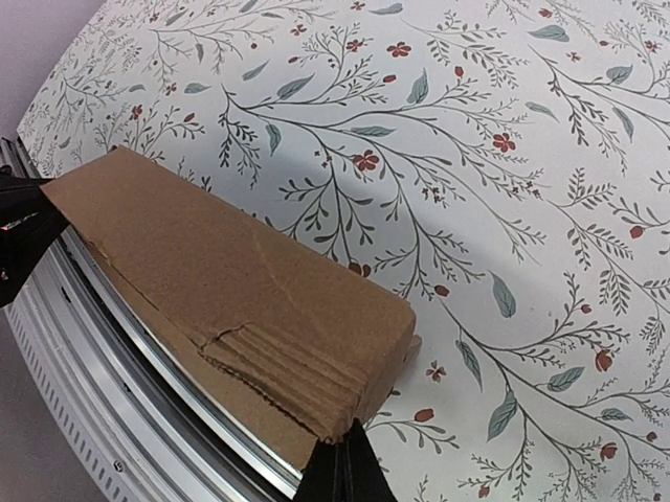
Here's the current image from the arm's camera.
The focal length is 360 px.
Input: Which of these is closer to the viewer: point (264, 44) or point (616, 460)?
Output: point (616, 460)
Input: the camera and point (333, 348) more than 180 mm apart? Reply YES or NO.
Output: NO
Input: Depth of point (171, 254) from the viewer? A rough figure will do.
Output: 116 mm
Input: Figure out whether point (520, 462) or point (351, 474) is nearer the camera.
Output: point (351, 474)
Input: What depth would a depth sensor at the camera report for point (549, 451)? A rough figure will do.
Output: 153 mm
